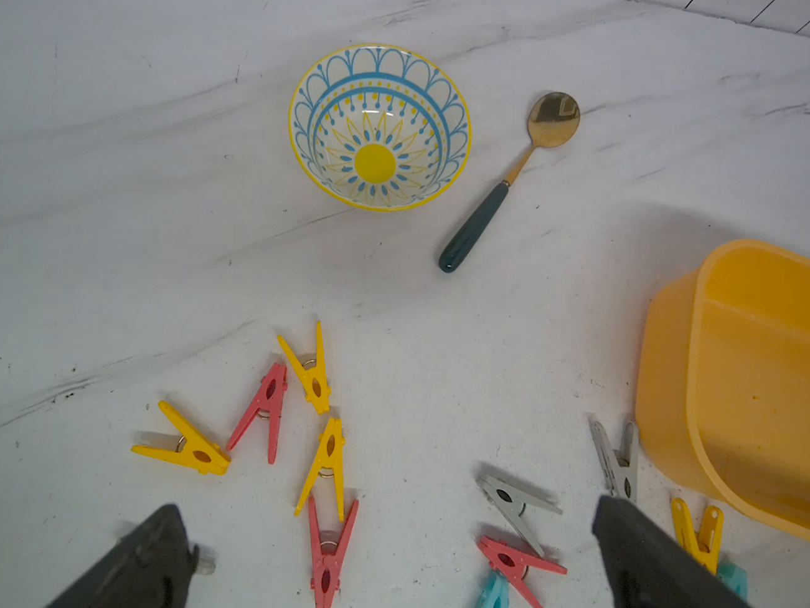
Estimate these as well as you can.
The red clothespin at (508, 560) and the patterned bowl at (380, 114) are 11.8 in apart.
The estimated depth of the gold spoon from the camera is 13.1 in.
